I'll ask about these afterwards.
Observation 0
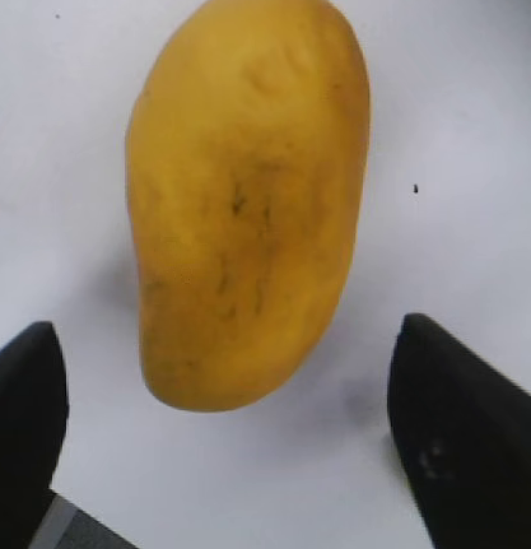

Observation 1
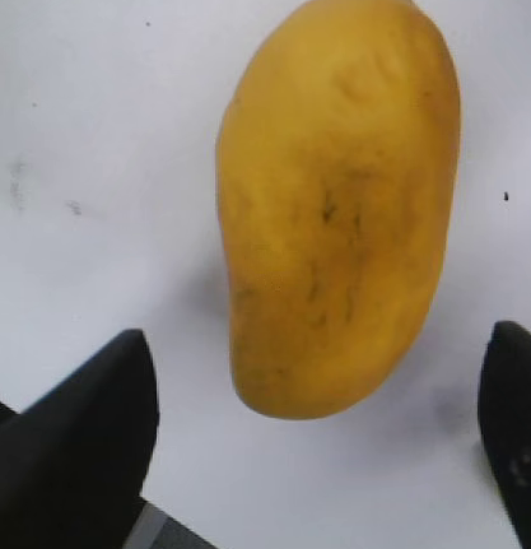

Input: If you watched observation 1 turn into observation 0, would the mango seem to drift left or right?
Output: left
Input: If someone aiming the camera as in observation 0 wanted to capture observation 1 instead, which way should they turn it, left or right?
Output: left
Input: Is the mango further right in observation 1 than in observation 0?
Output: yes
